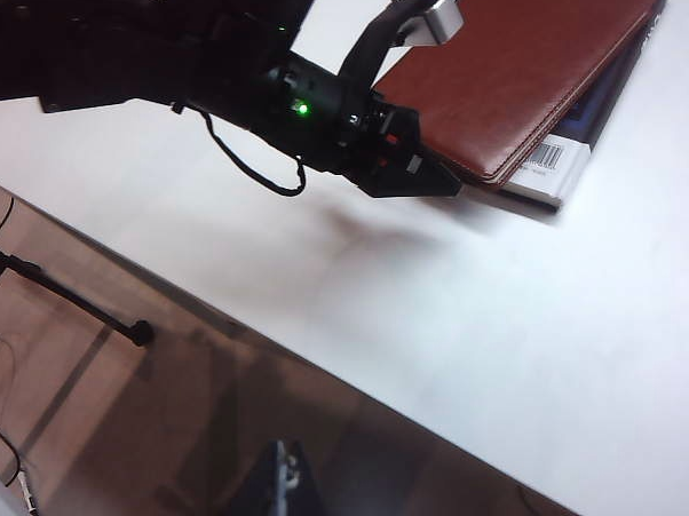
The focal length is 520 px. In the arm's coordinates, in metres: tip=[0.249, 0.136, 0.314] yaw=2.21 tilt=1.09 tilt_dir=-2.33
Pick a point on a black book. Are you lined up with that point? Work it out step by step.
Black book: pixel (580, 156)
Spot straight below the gripper: (455, 513)
Error right in the picture: about 0.120 m
Error up in the picture: about 0.246 m
Picture right, in the arm's axes = (cos(yaw), sin(yaw)) = (cos(2.21), sin(2.21)) = (-0.597, 0.803)
Picture up, in the arm's axes = (-sin(yaw), cos(yaw)) = (-0.803, -0.597)
Move = error right * picture right + error up * picture up = 0.120 * (-0.597, 0.803) + 0.246 * (-0.803, -0.597) = (-0.269, -0.051) m
Goal = tip + move = (0.249, 0.136) + (-0.269, -0.051) = (-0.020, 0.085) m
Length of the move = sqrt((-0.269)^2 + (-0.051)^2) = 0.274 m
Lined up (within 0.02 m)? 0.274 >= 0.02, so no
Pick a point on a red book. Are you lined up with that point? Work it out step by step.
Red book: pixel (517, 63)
Spot straight below the gripper: (455, 513)
Error right in the picture: about 0.087 m
Error up in the picture: about 0.329 m
Picture right, in the arm's axes = (cos(yaw), sin(yaw)) = (cos(2.21), sin(2.21)) = (-0.597, 0.803)
Picture up, in the arm's axes = (-sin(yaw), cos(yaw)) = (-0.803, -0.597)
Move = error right * picture right + error up * picture up = 0.087 * (-0.597, 0.803) + 0.329 * (-0.803, -0.597) = (-0.316, -0.127) m
Goal = tip + move = (0.249, 0.136) + (-0.316, -0.127) = (-0.067, 0.009) m
Length of the move = sqrt((-0.316)^2 + (-0.127)^2) = 0.341 m
Lined up (within 0.02 m)? 0.341 >= 0.02, so no
